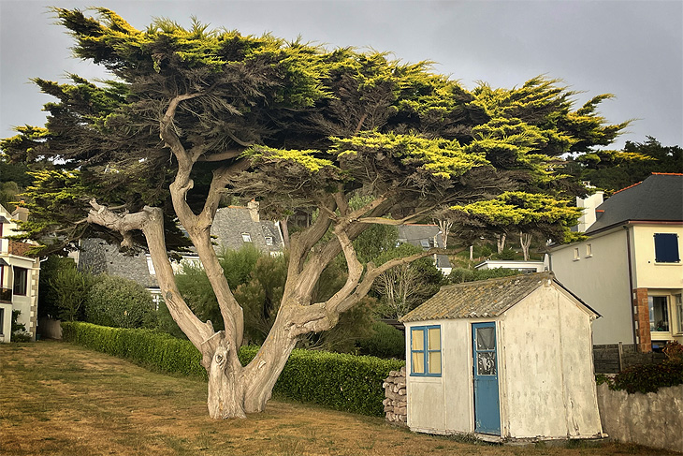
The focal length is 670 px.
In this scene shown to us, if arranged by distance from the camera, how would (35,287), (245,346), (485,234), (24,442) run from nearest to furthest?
(24,442)
(485,234)
(245,346)
(35,287)

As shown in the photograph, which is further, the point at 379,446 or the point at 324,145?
the point at 324,145

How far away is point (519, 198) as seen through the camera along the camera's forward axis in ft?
48.6

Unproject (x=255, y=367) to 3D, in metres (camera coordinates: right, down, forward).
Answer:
(-2.15, 3.51, 16.97)

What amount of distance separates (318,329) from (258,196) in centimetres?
376

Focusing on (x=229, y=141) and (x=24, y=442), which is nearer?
(x=24, y=442)

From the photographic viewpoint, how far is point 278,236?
50594mm

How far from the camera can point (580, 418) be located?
525 inches

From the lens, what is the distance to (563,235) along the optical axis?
15641 mm

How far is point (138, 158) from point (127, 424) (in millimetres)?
6548

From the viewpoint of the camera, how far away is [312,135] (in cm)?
1748

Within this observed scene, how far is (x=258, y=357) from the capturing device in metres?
17.2

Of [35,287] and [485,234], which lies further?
[35,287]

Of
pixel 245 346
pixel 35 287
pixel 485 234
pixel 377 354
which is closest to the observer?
pixel 485 234

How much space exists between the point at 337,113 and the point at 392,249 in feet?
84.6

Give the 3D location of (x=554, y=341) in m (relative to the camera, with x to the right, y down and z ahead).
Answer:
(4.25, 2.26, 13.46)

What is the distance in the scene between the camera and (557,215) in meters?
14.7

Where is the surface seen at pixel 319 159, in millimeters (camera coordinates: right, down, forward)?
(-478, -1485, 14656)

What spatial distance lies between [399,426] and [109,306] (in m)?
24.0

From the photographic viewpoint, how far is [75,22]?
47.9 ft

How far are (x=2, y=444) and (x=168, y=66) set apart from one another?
26.8 feet

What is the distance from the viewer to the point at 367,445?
43.5ft

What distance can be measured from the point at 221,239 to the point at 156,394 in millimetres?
26440
